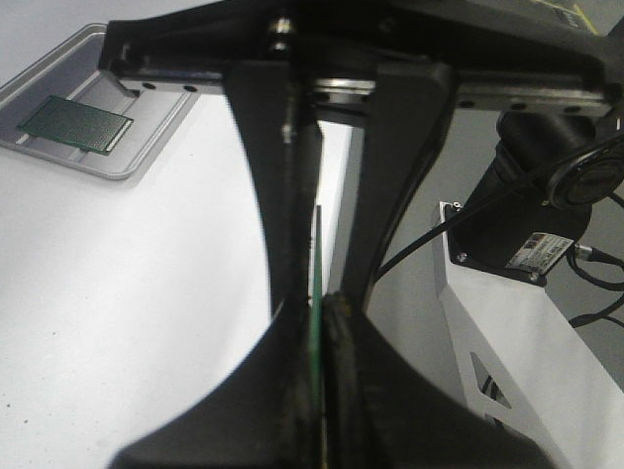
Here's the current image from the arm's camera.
- Guess how far point (200, 202) is from the lens. Measure in m. Use a full sentence.
- The range from the camera to point (200, 202) is 0.420 meters.
- From this vantage point, how far off is point (338, 164), in m? Use a full sentence.
- The photo places point (338, 164) at a depth of 0.508 meters.
- Which lies at a shorter distance from the camera: point (324, 230) or point (429, 143)? Use a full sentence.
- Looking at point (324, 230) and point (429, 143), the camera sits closer to point (429, 143).
- is point (34, 415) nearer to camera compared to point (121, 209)
True or false?
- true
- Measure point (121, 209) to point (238, 97), straight line. Measure in m. Use a full sentence.
- Measured point to point, point (121, 209) and point (238, 97) are 0.292 meters apart.
- Could you estimate how far point (238, 97) is from the camera, in m? Use a full sentence.
- Looking through the camera, point (238, 97) is about 0.133 meters away.
